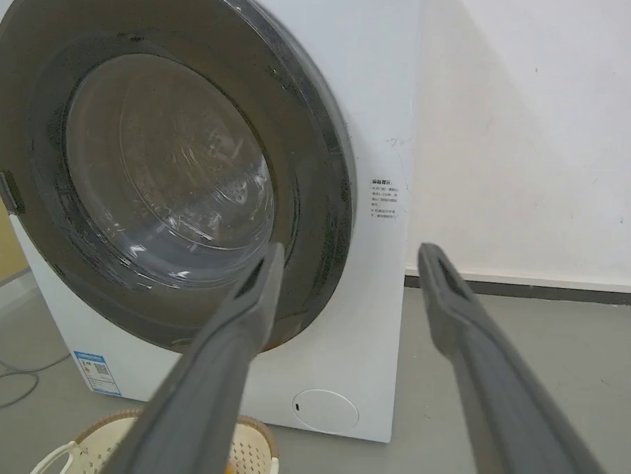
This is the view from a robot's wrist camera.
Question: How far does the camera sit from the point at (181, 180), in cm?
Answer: 49.9 cm.

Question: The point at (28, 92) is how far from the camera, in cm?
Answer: 41.7 cm.

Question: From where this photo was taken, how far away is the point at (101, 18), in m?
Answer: 0.345 m.

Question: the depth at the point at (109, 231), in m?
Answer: 0.530 m.

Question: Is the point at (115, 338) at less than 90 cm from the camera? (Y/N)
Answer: Y.

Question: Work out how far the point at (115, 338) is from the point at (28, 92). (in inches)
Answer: 15.8 in.

